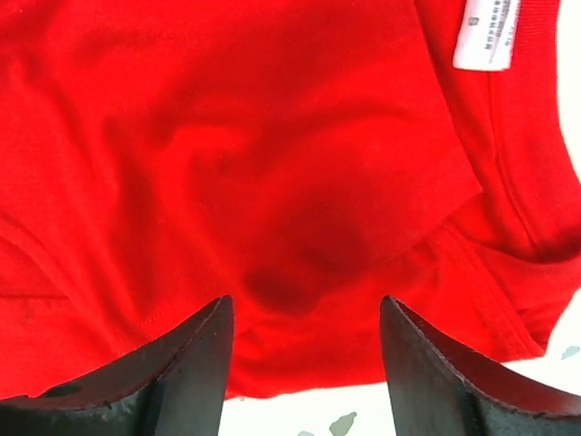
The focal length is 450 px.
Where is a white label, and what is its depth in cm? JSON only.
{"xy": [488, 23], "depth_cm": 13.0}
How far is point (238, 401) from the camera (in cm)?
21.4
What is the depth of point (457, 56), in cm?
13.8
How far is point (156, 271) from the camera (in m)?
0.171
